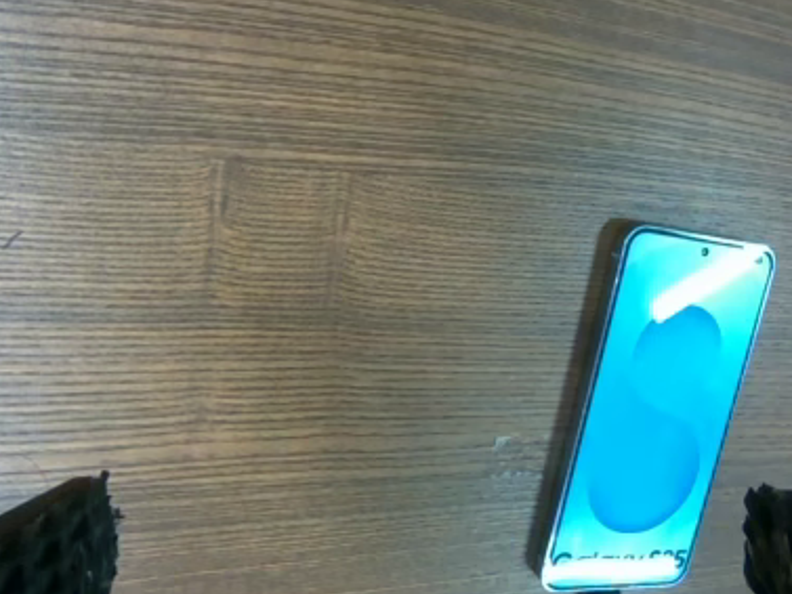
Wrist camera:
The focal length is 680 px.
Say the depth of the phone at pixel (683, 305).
25.3 cm
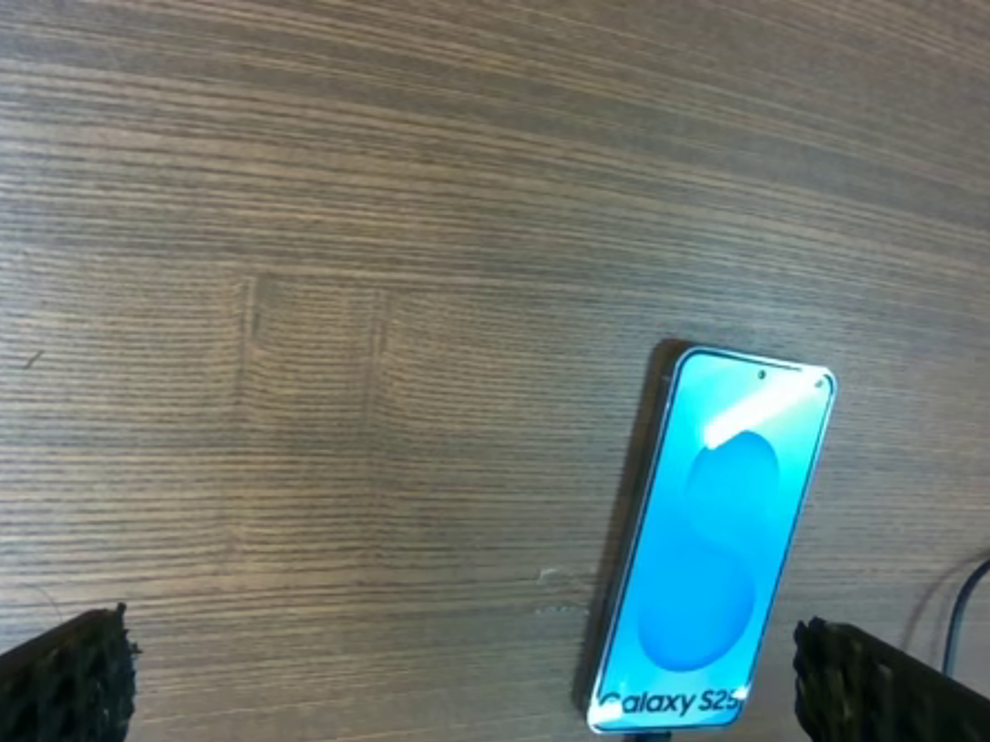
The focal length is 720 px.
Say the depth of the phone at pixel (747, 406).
25.1 cm
